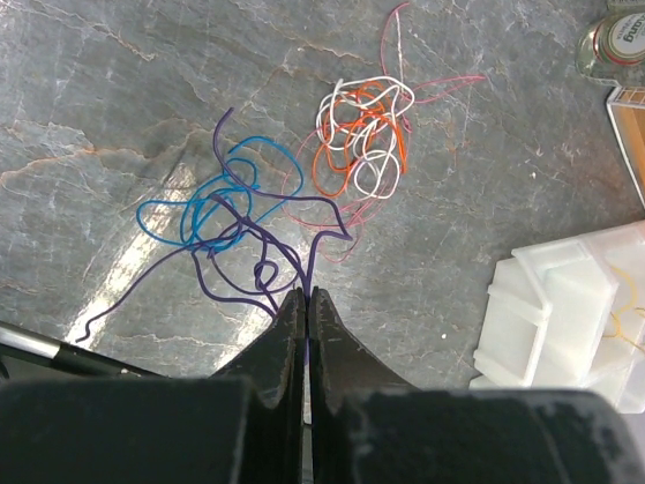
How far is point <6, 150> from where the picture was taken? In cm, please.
24.7 cm
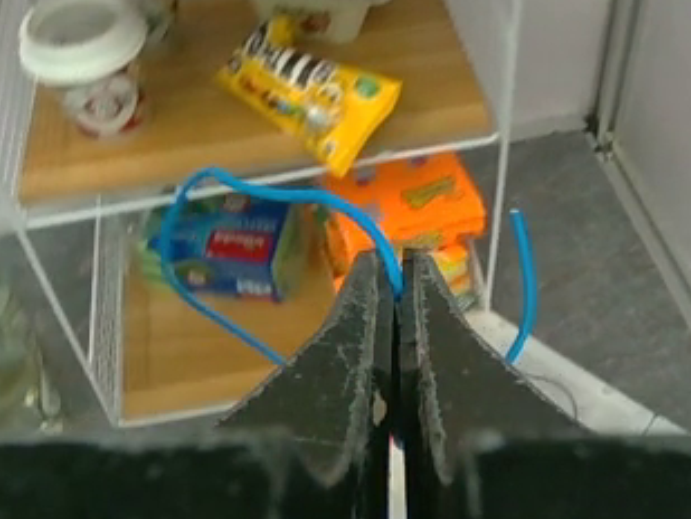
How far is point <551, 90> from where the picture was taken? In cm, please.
88.7 cm
